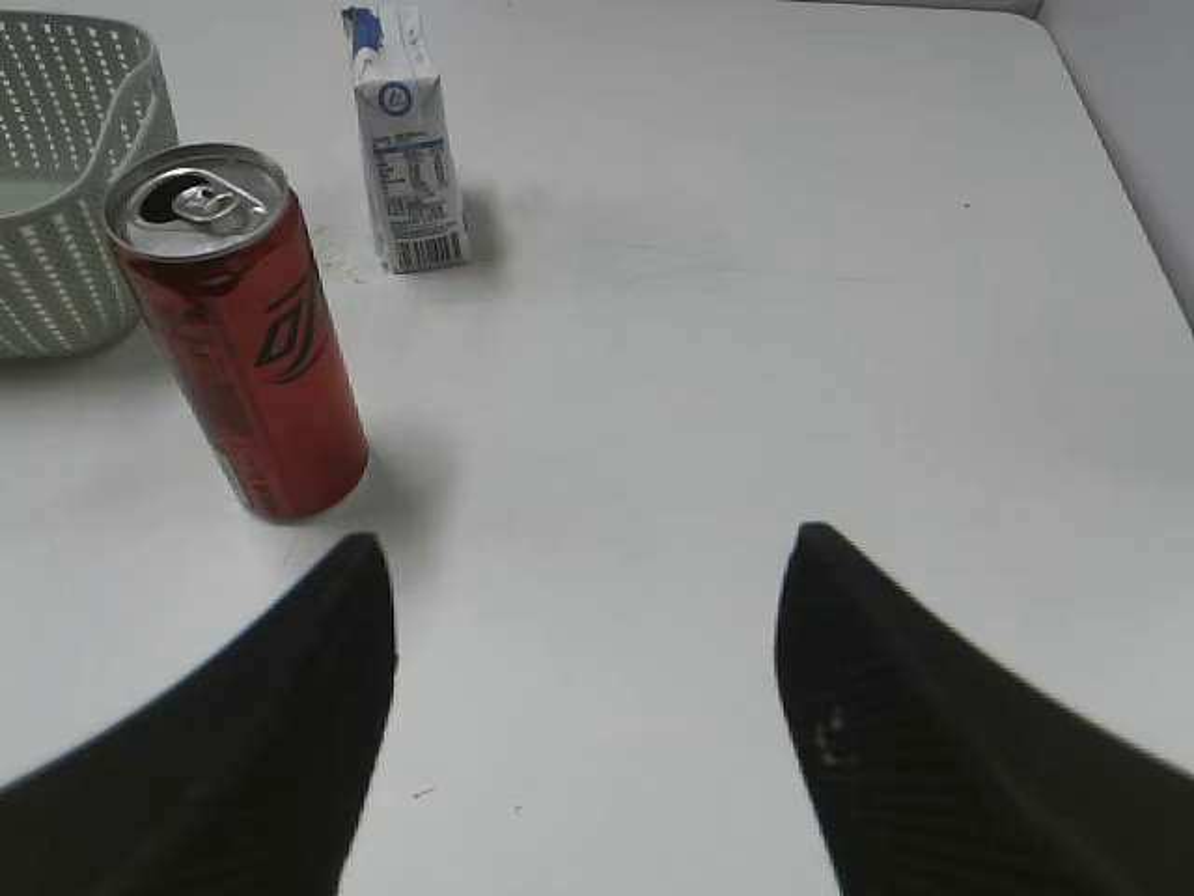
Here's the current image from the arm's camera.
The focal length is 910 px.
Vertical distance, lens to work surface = 31.1 centimetres.
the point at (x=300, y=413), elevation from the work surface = 6.1 centimetres.
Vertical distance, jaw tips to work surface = 20.1 centimetres.
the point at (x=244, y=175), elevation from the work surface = 13.9 centimetres.
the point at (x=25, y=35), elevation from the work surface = 8.2 centimetres.
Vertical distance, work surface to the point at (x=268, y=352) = 9.5 centimetres.
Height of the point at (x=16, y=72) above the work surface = 6.3 centimetres.
